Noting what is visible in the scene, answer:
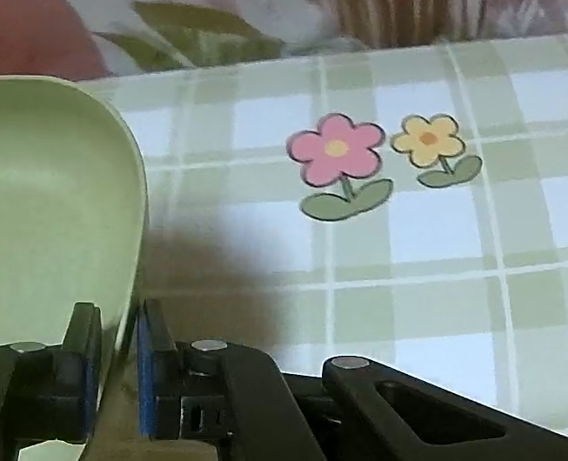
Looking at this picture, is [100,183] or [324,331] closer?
[100,183]

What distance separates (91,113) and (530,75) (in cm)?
21.5

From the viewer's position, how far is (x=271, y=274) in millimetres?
254

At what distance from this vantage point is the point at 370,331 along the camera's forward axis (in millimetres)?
236

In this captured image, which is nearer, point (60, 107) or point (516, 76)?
point (60, 107)

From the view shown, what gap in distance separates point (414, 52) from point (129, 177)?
20.3 centimetres

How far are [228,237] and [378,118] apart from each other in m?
0.09

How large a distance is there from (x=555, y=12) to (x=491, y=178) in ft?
0.44

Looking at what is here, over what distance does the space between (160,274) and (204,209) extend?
0.113 feet

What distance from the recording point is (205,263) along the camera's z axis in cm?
26.1

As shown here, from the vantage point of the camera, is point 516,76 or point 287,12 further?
point 287,12

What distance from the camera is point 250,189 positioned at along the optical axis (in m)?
0.28

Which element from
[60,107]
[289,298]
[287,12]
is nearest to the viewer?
[60,107]

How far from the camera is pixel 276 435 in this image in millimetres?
75

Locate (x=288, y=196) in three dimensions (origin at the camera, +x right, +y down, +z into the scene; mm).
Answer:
(2, -14, 272)

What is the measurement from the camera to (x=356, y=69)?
312mm

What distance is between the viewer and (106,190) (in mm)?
171

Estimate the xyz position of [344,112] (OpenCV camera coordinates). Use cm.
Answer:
(2.9, -5.2, 29.3)

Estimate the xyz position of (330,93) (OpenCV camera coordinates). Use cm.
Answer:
(2.3, -6.3, 30.1)

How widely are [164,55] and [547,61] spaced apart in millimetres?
214

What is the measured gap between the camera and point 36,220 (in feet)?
0.58

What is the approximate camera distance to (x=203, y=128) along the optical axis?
0.30m

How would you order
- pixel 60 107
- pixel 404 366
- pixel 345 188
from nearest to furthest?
pixel 60 107, pixel 404 366, pixel 345 188
